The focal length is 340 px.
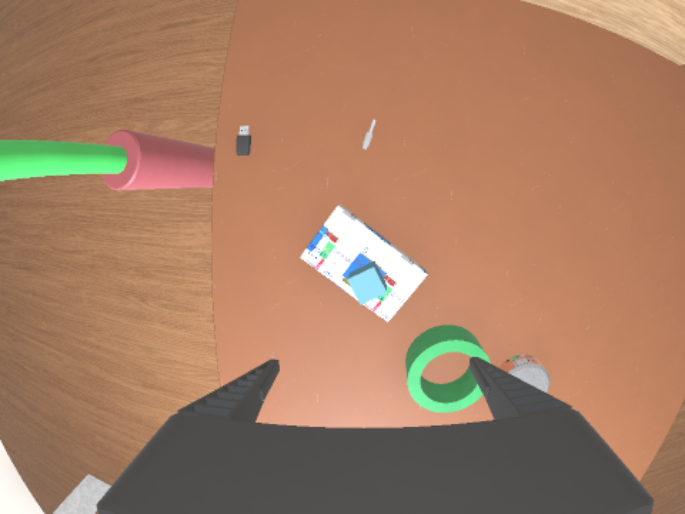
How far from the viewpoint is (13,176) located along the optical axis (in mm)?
217

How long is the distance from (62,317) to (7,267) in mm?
754

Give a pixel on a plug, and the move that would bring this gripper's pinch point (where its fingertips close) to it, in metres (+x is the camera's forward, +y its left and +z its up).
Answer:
[368, 136], offset (0.207, -0.013, 0.200)

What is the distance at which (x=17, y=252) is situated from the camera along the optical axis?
1.570m

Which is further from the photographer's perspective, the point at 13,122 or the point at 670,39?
the point at 13,122

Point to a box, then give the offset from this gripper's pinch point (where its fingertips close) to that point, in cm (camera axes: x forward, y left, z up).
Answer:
(358, 250), offset (21.9, -0.3, 6.5)

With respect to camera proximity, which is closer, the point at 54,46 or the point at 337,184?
the point at 337,184

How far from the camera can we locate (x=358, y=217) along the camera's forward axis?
1.334 feet

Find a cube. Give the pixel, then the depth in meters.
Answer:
(367,283), 0.363 meters

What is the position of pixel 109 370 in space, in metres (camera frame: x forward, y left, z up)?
(1.611, 1.403, -0.667)

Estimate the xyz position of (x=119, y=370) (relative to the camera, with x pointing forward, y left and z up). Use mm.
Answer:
(1597, 1308, -650)

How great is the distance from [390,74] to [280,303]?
0.323 meters

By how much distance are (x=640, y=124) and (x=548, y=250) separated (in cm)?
25.4

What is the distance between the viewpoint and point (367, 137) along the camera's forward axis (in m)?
0.379

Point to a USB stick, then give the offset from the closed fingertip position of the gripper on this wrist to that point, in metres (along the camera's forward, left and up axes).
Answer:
[243,142], offset (0.223, 0.142, 0.201)

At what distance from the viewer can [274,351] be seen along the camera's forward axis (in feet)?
1.493

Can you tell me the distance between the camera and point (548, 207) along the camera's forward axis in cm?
37.5

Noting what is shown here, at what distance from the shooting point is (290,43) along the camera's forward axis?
37.3 centimetres

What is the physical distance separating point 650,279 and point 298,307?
539mm

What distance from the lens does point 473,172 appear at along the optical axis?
0.380 metres
